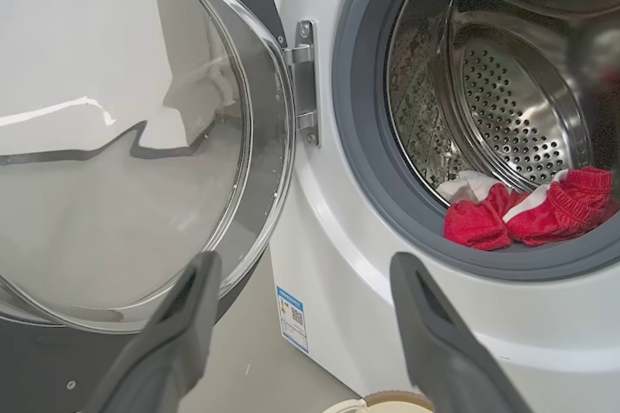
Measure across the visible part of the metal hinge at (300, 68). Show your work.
Actual size ≈ 12.3 cm
Edge pixels: (298, 23), (303, 132)
Size in pixels = sqrt((303 - 298)^2 + (132 - 23)^2) = 109 px
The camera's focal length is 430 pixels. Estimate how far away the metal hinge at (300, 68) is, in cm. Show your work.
Depth = focal length * actual size / size in pixels = 430 * 12.3 / 109 = 48.5 cm
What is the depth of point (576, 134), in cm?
60.7
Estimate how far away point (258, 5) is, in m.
0.420
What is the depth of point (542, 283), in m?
0.365
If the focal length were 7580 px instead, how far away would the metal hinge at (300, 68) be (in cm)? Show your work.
Depth = focal length * actual size / size in pixels = 7580 * 12.3 / 109 = 855.4 cm
